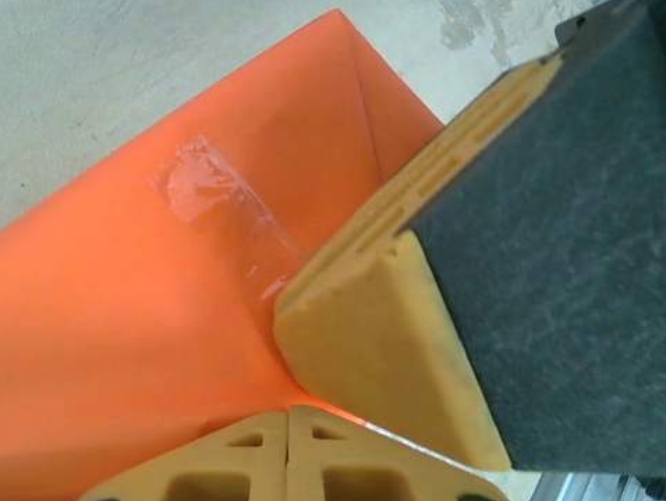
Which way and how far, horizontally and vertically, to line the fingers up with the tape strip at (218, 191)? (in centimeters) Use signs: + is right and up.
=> [-1.2, +3.6]
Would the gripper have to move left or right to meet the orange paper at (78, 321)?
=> left
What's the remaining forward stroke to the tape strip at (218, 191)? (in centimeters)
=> 2.0
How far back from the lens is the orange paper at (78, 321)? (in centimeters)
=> 8.1
